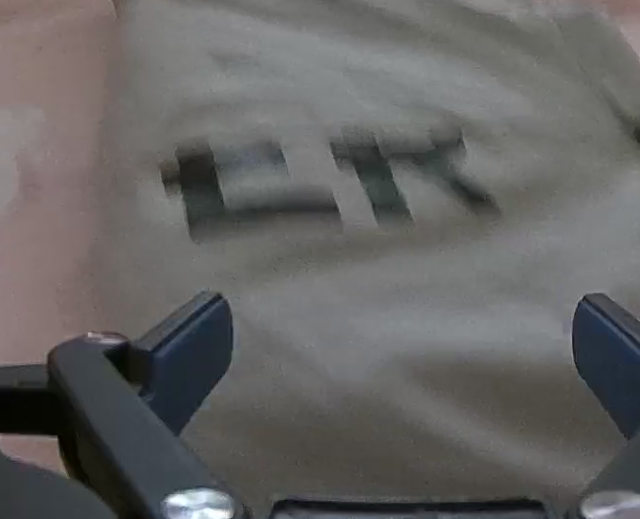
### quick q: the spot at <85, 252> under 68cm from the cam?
Yes.

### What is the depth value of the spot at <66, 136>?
The spot at <66, 136> appears at a camera distance of 33.0cm.

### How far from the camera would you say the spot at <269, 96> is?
From the viewpoint of this photo, the spot at <269, 96> is 27.9cm away.

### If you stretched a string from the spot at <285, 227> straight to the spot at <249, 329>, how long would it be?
As the crow flies, the spot at <285, 227> to the spot at <249, 329> is 4.1cm.

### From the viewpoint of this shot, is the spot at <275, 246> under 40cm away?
Yes.

